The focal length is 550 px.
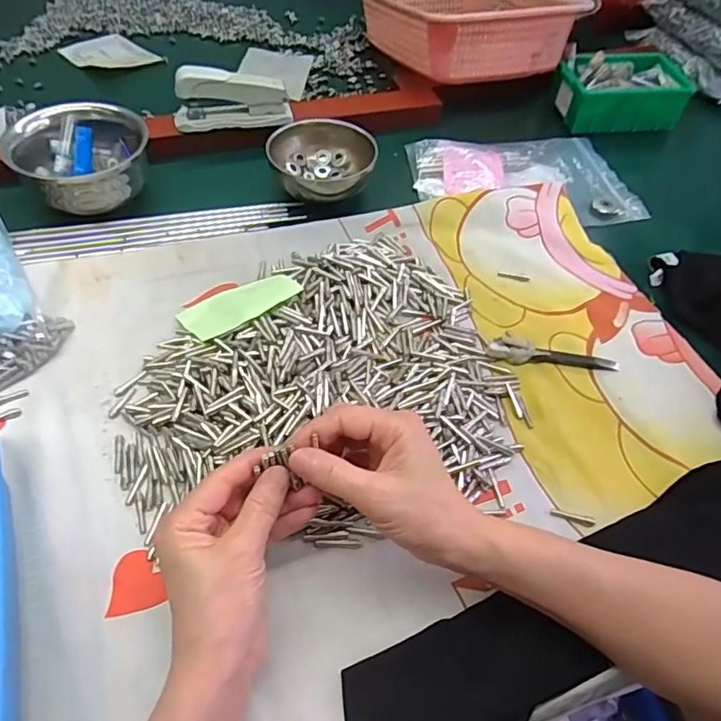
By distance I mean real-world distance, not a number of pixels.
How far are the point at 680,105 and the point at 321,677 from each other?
0.73 metres

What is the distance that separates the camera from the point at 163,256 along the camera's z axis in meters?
0.50

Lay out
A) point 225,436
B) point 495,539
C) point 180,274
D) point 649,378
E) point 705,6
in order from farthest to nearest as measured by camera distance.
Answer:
point 705,6
point 180,274
point 649,378
point 225,436
point 495,539

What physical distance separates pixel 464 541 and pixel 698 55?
0.78 m

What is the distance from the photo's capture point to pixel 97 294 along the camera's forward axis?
0.47 meters

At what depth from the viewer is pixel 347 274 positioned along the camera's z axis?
1.612ft

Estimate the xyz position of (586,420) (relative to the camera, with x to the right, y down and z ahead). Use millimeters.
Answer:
(172, 46, 412)

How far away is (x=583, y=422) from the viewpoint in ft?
1.35

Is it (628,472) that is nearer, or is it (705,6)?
(628,472)

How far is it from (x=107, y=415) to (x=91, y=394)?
2.5cm

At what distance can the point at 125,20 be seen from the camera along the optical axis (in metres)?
0.80

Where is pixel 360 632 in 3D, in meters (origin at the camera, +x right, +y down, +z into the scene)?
(0.000, 0.159, 0.307)

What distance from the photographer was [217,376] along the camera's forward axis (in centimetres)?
40.8

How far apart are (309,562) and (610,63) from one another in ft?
2.26

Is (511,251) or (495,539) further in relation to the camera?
(511,251)

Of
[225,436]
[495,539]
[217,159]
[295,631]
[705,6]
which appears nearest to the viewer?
[495,539]

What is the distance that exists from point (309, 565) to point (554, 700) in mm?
162

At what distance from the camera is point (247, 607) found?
0.26m

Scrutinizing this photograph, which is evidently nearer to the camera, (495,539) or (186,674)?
(186,674)

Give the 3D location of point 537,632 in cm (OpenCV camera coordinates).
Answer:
(10.5, 16.2, 31.2)

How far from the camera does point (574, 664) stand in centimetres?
30.0

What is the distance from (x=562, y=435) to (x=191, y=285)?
0.34 metres

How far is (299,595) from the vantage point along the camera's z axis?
1.060 ft
